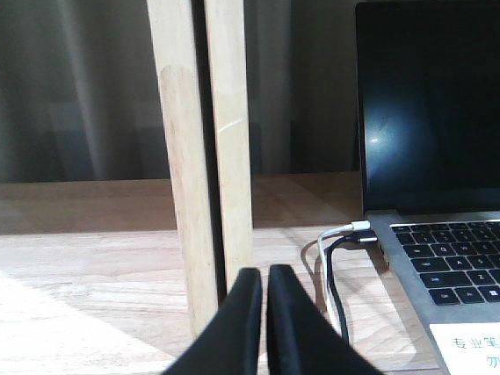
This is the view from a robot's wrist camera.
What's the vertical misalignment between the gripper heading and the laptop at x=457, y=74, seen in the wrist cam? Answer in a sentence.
For the arm to point straight at the laptop at x=457, y=74, its up/down shift in the gripper's own frame is 17 mm up.
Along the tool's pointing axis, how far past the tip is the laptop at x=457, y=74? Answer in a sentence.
The laptop at x=457, y=74 lies ahead of the gripper tips, along the gripper axis, by 352 mm.
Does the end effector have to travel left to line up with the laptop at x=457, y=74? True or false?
false
